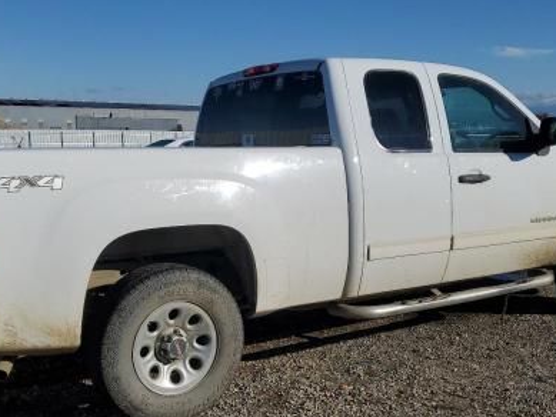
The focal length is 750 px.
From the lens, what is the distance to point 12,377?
4679mm

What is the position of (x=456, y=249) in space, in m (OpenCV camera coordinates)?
(1.19, 0.27, 5.06)

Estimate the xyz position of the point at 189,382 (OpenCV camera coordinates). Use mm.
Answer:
(-476, 933, 4005)

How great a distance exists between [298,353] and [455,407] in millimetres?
1313

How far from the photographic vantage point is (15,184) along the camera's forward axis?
3.46 meters

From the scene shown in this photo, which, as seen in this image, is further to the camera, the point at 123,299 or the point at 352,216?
the point at 352,216

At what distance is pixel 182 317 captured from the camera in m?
3.96

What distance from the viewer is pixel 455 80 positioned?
5367mm

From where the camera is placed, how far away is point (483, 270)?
533 centimetres

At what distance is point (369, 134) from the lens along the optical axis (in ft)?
15.2

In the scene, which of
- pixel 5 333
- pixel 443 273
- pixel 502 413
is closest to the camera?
pixel 5 333

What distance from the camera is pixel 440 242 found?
4958 mm

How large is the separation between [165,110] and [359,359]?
51.9 meters

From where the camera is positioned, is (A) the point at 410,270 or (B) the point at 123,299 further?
(A) the point at 410,270

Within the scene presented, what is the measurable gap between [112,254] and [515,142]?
120 inches

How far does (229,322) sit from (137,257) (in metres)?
0.72

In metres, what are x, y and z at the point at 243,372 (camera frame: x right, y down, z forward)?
(-0.22, 1.06, 4.85)

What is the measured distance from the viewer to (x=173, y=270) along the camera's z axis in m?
3.93

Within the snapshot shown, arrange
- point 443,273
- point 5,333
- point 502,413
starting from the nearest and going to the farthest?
point 5,333, point 502,413, point 443,273

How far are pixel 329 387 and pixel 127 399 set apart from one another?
1.33 m

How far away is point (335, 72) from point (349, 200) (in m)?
0.85

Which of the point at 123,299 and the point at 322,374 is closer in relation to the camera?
the point at 123,299

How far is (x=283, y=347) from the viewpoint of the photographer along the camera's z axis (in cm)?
537
